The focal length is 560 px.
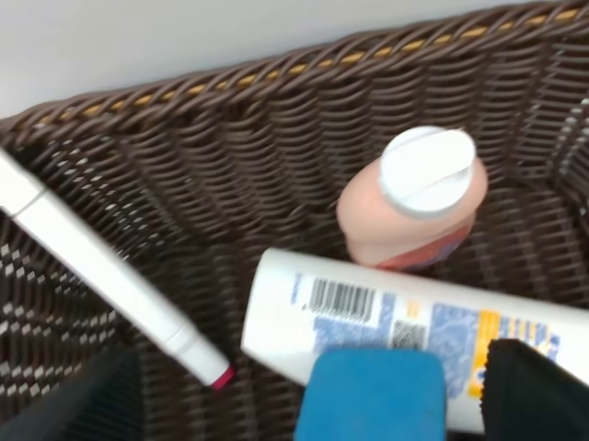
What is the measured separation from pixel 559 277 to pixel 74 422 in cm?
27.5

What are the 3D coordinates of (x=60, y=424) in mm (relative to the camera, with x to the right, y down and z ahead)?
(-37, 31, 87)

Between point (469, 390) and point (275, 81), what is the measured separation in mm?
161

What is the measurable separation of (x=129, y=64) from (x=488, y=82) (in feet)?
0.541

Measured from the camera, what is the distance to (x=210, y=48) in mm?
258

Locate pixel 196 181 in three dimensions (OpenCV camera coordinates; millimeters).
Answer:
(-51, -21, 277)

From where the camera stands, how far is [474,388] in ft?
0.826

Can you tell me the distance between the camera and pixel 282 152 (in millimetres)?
270

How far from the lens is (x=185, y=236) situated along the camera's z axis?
0.321 metres

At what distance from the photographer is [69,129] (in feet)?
0.789

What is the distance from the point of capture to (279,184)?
28.9 centimetres

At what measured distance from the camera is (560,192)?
320mm

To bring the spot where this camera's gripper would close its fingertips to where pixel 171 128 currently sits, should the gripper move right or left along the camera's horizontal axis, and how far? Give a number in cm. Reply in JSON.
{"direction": "left", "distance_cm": 6.0}

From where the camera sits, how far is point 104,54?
25.3 cm

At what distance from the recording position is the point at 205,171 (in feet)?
0.890

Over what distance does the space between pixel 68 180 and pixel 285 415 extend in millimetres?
162

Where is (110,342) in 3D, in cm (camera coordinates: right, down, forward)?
(-10.4, 6.5, 31.0)

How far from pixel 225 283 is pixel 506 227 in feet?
0.531

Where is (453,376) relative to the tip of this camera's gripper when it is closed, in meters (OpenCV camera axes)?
(0.066, 0.039, 0.129)

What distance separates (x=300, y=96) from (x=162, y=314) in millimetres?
118

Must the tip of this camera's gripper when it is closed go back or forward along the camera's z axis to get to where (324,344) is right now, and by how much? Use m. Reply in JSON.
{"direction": "forward", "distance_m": 0.136}

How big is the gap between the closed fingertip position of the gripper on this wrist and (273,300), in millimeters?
143
